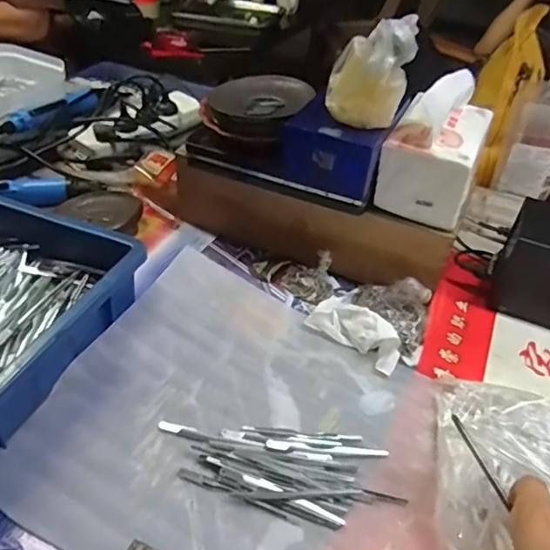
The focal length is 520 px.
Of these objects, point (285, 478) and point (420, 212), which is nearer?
point (285, 478)

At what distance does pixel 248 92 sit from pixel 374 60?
7.74 inches

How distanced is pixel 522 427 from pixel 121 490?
324 mm

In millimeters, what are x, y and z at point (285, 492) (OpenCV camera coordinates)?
(8, 170, 408)

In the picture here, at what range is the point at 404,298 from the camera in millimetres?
573

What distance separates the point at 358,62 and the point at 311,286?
9.46 inches

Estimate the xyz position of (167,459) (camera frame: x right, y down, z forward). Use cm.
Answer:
(-9.0, 15.4, 43.7)

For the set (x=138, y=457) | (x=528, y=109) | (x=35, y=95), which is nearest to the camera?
(x=138, y=457)

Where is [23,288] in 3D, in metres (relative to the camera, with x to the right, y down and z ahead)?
(-0.262, 0.014, 0.541)

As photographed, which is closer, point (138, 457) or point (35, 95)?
point (138, 457)

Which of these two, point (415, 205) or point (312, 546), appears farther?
point (415, 205)

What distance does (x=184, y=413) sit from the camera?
0.475 m

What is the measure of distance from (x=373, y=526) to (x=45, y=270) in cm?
41.8

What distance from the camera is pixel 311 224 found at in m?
0.626

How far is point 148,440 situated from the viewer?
1.474 feet

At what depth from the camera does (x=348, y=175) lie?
51.5 centimetres

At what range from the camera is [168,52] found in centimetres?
154.1

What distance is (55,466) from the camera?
42.0 cm

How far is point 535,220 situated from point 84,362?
51.4cm

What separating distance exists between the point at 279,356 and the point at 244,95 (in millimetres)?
306

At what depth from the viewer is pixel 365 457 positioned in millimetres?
450

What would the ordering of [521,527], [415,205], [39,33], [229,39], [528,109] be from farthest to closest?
[229,39], [39,33], [528,109], [415,205], [521,527]

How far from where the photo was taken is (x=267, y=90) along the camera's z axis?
2.056 feet
